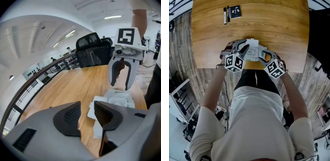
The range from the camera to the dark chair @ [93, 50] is 52 cm.
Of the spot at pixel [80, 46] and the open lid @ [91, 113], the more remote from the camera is the spot at pixel [80, 46].
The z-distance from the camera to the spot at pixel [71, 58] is 295 cm.
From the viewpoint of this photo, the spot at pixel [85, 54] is 62 cm away.
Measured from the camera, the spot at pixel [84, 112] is 19 cm away.
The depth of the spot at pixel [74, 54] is 133 cm.
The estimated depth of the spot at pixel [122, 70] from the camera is 29 cm.
